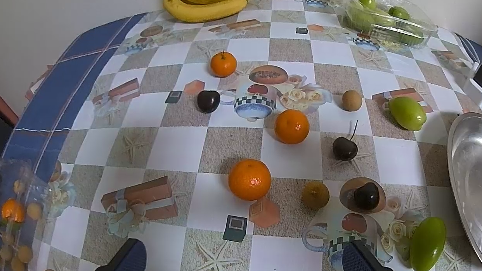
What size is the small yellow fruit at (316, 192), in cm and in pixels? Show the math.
Real size ≈ 2.6 cm
Endpoints: (311, 208), (320, 182)
Size in pixels = √((320 - 311)² + (208 - 182)²) = 28 px
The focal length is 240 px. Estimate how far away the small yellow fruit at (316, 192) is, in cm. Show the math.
Depth = focal length · real size / size in pixels = 240 · 2.6 / 28 = 22.3 cm
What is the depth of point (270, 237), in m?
0.217
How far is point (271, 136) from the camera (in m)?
0.268
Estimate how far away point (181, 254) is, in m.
0.219
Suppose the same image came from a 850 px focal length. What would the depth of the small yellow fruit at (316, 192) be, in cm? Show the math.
Depth = focal length · real size / size in pixels = 850 · 2.6 / 28 = 78.9 cm
